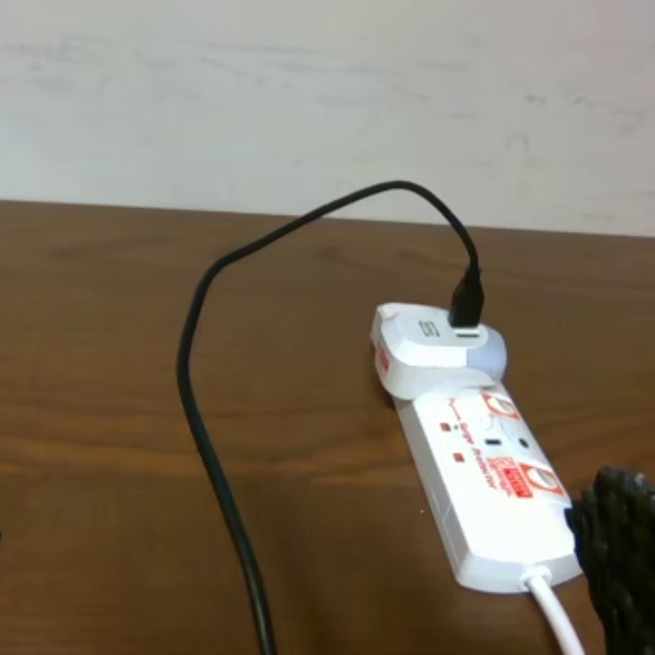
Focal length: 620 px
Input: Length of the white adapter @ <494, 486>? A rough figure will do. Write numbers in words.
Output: fifteen centimetres
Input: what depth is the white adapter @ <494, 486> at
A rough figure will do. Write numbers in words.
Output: twenty-nine centimetres
